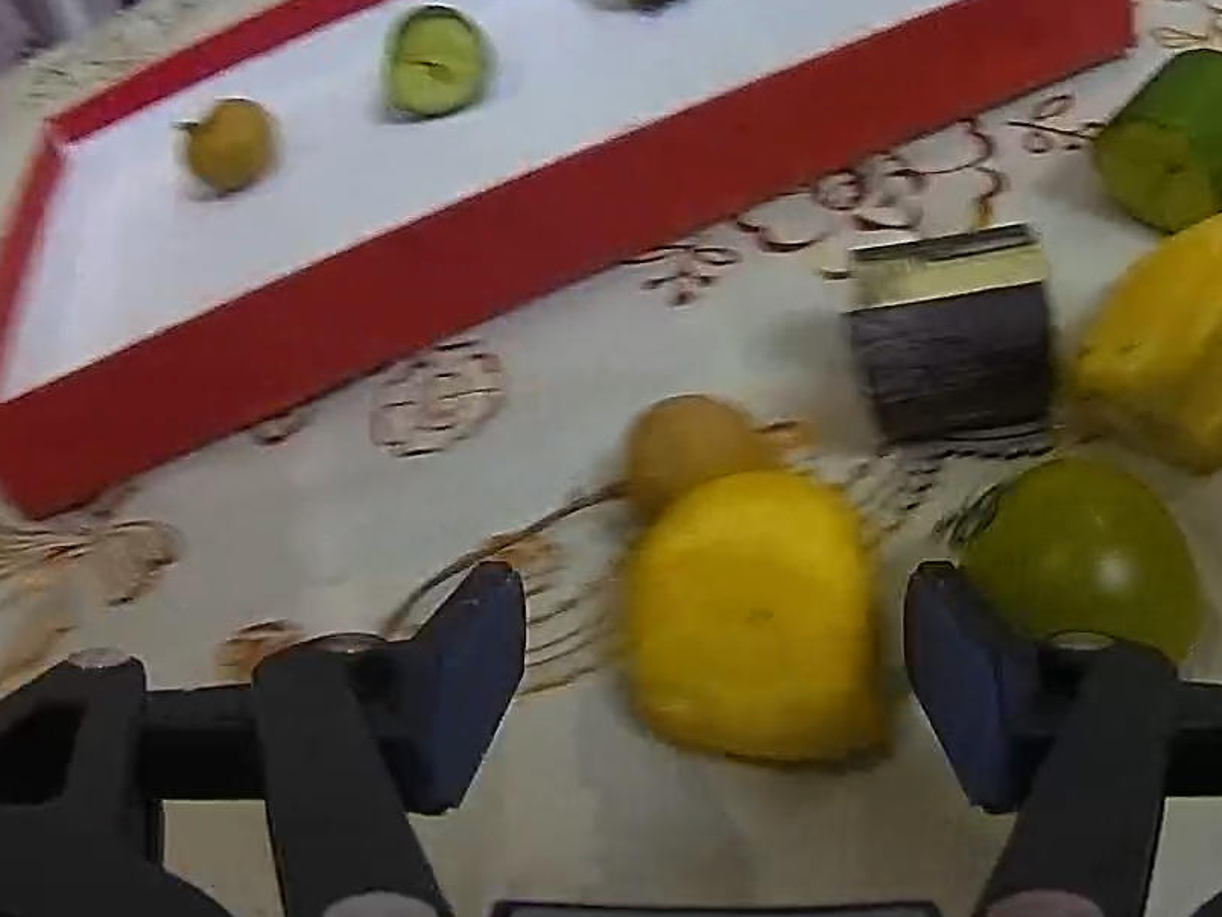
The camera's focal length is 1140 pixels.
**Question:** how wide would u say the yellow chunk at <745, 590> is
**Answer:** 1.4in

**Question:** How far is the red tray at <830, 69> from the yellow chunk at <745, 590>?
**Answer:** 5.3in

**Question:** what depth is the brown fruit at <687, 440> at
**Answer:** 7.5in

